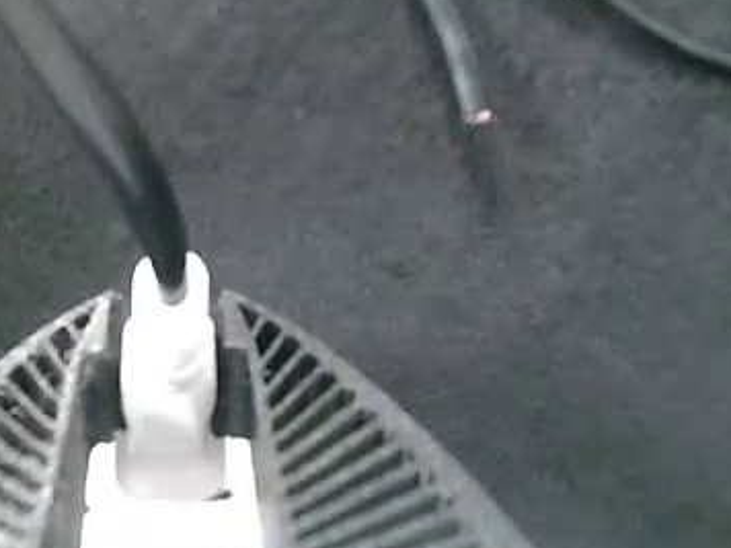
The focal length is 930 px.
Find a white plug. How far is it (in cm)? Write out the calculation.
Position in the image: (171, 452)
Edges: (120, 376), (216, 376)
Size in pixels = 216 - 120 = 96 px
True size: about 1.2 cm
Distance from the camera = focal length * true size / size in pixels = 930 * 1.2 / 96 = 11.6 cm
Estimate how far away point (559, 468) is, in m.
0.144
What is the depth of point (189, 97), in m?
0.177
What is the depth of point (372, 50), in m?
0.171
